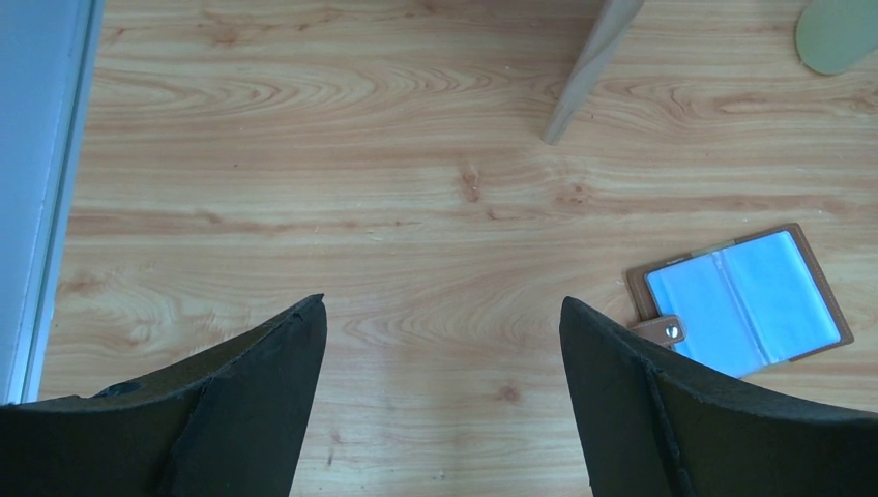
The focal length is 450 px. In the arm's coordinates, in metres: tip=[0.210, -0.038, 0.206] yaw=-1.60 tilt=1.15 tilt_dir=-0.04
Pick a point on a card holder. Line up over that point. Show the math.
Card holder: at (744, 292)
Where the gripper would land: (437, 341)
Offset right in the picture ≈ 0.244 m
Offset up in the picture ≈ 0.040 m
Picture right, in the arm's axes = (cos(yaw), sin(yaw)) = (cos(-1.60), sin(-1.60)) = (-0.029, -1.000)
Picture up, in the arm's axes = (-sin(yaw), cos(yaw)) = (1.000, -0.029)
Move = offset right * picture right + offset up * picture up = 0.244 * (-0.029, -1.000) + 0.040 * (1.000, -0.029) = (0.033, -0.245) m
New position = tip + move = (0.210, -0.038) + (0.033, -0.245) = (0.243, -0.283) m
Distance to move = sqrt(0.033^2 + (-0.245)^2) = 0.247 m
Lined up to begin with (within 0.02 m)? 0.247 >= 0.02, so no
